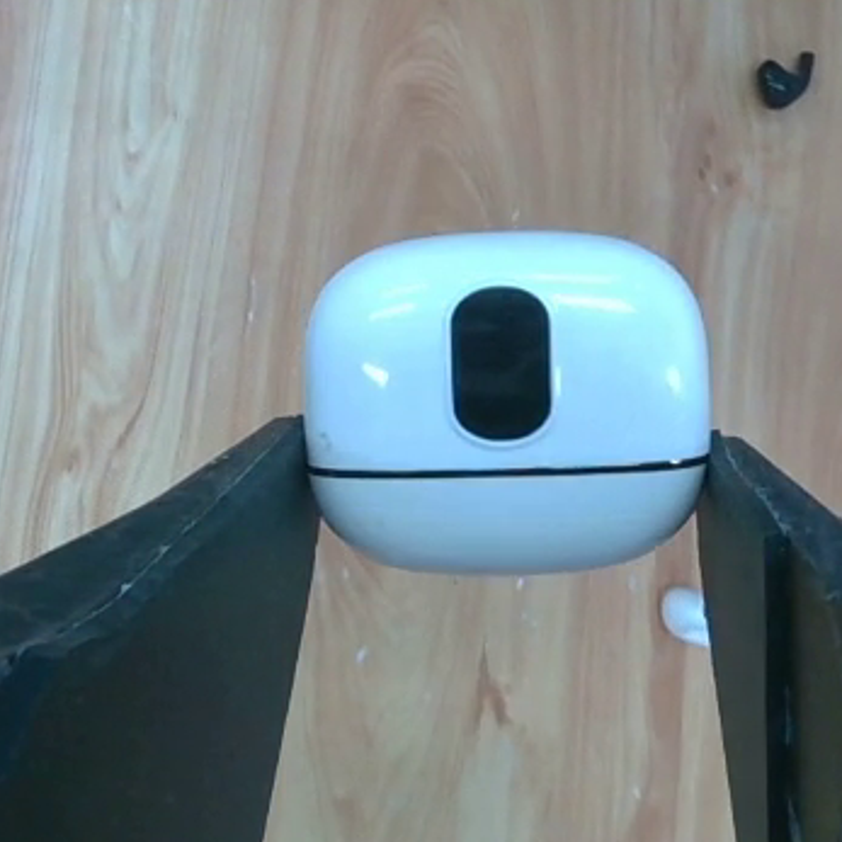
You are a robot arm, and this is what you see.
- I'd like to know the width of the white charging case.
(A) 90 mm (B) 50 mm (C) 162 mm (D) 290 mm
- B
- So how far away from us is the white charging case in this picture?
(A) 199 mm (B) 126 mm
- B
